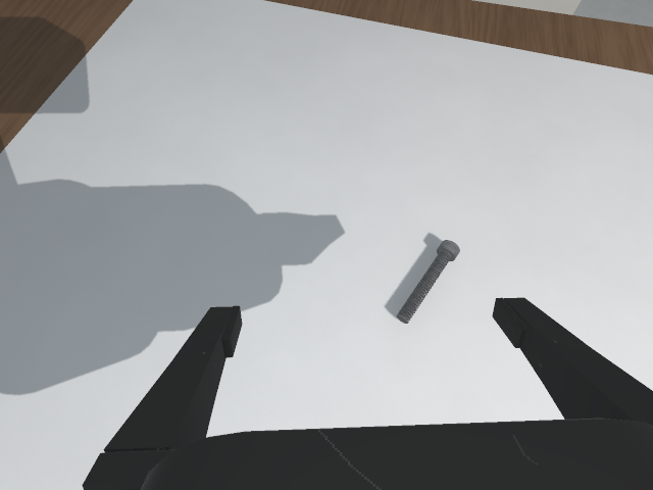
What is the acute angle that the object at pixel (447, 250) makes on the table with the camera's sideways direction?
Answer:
53 deg.
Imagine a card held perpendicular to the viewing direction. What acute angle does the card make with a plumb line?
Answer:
63 deg.
